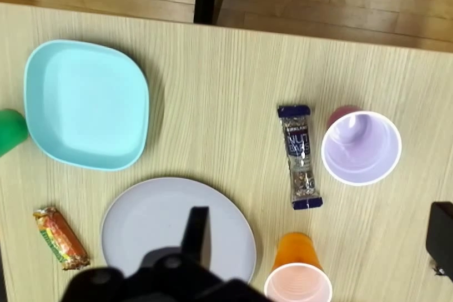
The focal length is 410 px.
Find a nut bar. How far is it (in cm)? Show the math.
Location: (300, 157)
Edges: (292, 104), (307, 209)
Apparent size = √((307 − 292)² + (209 − 104)²) = 106 px
Real size ≈ 16.0 cm
Distance from the camera = focal length × real size / apparent size = 410 × 16.0 / 106 = 61.9 cm
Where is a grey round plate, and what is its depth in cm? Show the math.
Location: (145, 217)
Edges: (102, 223), (252, 231)
Apparent size = √((252 − 102)² + (231 − 223)²) = 150 px
Real size ≈ 25.2 cm
Distance from the camera = focal length × real size / apparent size = 410 × 25.2 / 150 = 68.9 cm
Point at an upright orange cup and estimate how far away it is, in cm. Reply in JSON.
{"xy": [295, 282], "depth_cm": 64.5}
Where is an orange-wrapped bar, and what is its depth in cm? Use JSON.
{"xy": [60, 238], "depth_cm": 68.2}
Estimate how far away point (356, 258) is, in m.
0.66
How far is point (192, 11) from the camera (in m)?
1.27
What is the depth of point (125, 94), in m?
0.61
